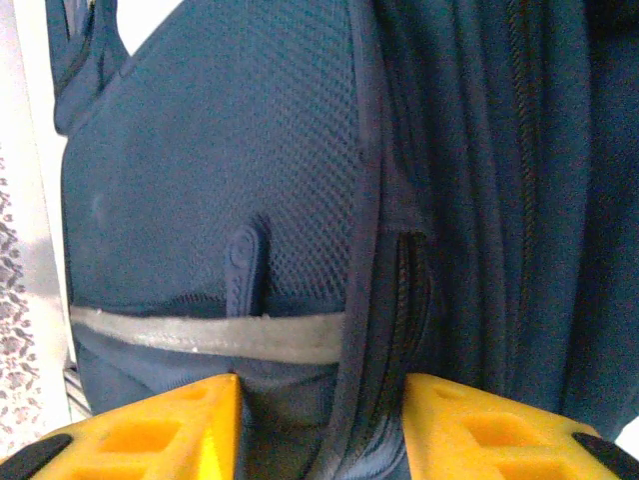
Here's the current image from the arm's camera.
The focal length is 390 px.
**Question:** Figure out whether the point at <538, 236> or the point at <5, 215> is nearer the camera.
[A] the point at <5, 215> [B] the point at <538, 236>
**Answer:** B

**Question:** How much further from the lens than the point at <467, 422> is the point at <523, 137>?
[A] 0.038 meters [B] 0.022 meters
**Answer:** B

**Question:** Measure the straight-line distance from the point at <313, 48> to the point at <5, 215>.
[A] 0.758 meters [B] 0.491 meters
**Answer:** A

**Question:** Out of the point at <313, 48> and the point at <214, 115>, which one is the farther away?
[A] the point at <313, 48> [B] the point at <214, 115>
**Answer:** B

